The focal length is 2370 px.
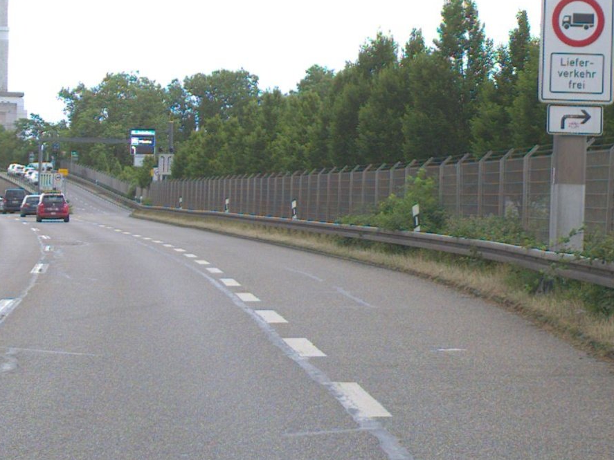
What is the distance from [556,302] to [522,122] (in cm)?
2763

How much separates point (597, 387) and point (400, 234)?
35348 mm

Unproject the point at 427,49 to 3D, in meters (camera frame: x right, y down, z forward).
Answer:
(3.74, -5.57, 73.84)

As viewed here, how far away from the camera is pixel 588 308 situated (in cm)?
2857

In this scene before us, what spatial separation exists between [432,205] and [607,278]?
22.6m

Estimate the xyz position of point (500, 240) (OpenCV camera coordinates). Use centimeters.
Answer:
(326, 17, 4025)

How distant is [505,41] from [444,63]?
1.88 meters

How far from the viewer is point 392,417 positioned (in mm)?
16174

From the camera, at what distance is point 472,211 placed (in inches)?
1951

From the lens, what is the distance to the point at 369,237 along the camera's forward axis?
60.1 m

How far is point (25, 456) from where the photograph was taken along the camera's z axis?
13722 mm

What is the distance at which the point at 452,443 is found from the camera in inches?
569

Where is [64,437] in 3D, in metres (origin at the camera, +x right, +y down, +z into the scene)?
(-1.51, 1.28, 14.69)

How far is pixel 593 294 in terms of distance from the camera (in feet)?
87.5

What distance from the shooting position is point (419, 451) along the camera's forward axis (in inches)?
556

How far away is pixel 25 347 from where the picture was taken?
23300mm

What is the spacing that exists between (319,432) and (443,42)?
195 feet

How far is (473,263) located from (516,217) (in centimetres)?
304
